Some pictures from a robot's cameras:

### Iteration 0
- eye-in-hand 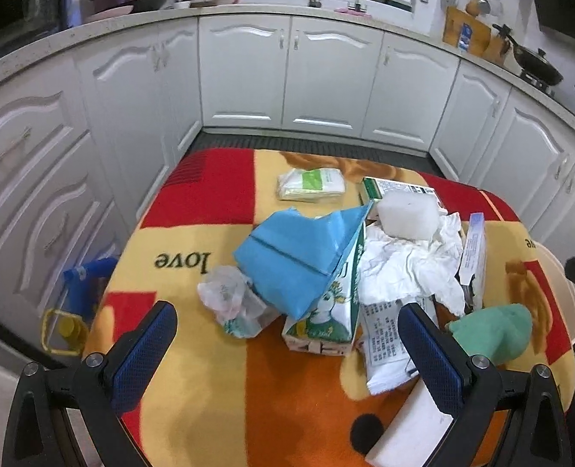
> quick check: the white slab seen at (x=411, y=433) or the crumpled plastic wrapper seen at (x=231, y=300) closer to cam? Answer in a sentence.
Comparing the white slab seen at (x=411, y=433) with the crumpled plastic wrapper seen at (x=231, y=300), the nearer to the camera is the white slab.

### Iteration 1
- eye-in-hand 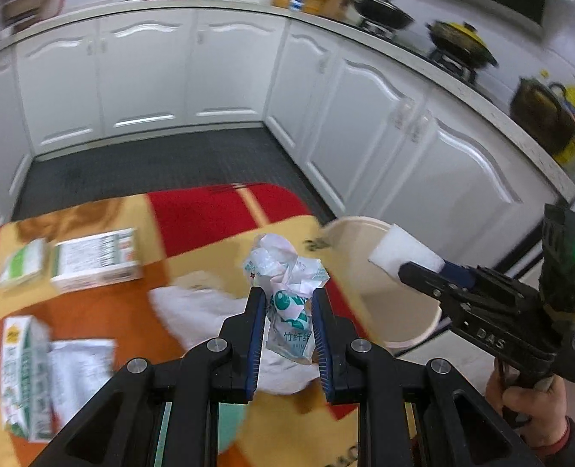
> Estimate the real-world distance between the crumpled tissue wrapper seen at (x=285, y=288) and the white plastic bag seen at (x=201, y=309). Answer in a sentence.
distance from the crumpled tissue wrapper seen at (x=285, y=288) to the white plastic bag seen at (x=201, y=309) is roughly 11.8 cm
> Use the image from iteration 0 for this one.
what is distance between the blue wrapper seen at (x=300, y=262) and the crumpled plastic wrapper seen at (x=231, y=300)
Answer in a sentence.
The distance separating the blue wrapper seen at (x=300, y=262) and the crumpled plastic wrapper seen at (x=231, y=300) is roughly 6.0 cm.

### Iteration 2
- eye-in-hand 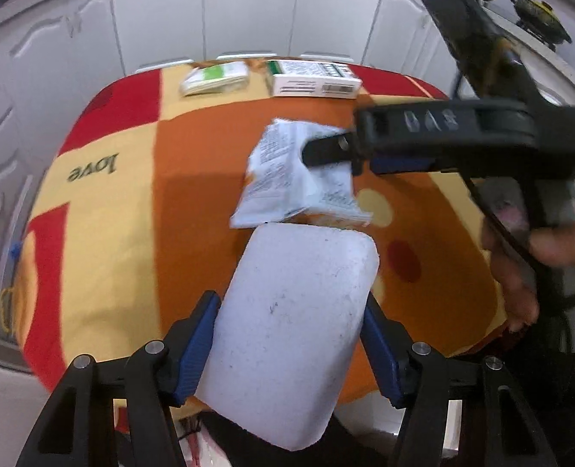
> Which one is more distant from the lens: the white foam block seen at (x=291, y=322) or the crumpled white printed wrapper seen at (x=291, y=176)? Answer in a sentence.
Of the white foam block seen at (x=291, y=322) and the crumpled white printed wrapper seen at (x=291, y=176), the one farther from the camera is the crumpled white printed wrapper.
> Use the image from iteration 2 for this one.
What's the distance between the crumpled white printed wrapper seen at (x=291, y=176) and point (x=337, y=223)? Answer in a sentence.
The distance of the crumpled white printed wrapper seen at (x=291, y=176) from point (x=337, y=223) is about 4.2 cm.
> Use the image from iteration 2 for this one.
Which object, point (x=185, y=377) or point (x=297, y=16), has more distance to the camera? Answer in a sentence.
Between point (x=297, y=16) and point (x=185, y=377), the one that lies farther from the camera is point (x=297, y=16).
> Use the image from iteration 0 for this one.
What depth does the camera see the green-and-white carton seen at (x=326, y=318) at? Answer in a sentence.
The distance between the lens and the green-and-white carton seen at (x=326, y=318) is 17.0 cm.
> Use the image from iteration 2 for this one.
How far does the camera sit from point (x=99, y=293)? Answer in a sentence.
Point (x=99, y=293) appears at a camera distance of 14.0 cm.
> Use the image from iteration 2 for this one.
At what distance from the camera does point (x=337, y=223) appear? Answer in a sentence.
The depth at point (x=337, y=223) is 16.8 cm.
